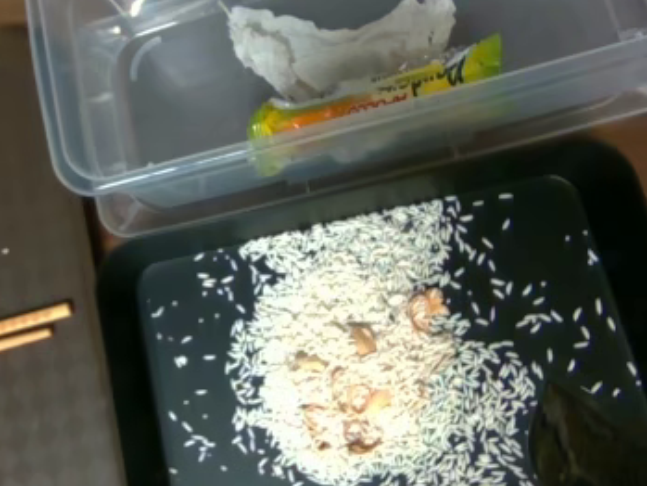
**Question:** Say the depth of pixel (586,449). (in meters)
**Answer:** 0.089

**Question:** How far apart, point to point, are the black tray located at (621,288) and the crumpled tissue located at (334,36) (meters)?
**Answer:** 0.200

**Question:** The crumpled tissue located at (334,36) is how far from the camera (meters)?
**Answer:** 0.336

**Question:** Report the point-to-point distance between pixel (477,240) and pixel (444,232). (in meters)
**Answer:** 0.018

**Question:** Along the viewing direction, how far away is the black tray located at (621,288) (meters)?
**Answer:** 0.336

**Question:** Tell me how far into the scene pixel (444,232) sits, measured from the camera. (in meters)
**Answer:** 0.345

